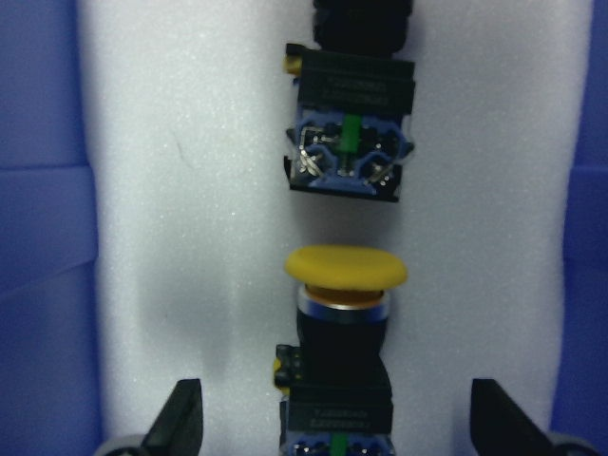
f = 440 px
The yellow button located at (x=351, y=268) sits 5.0cm from the gripper's fingertips.
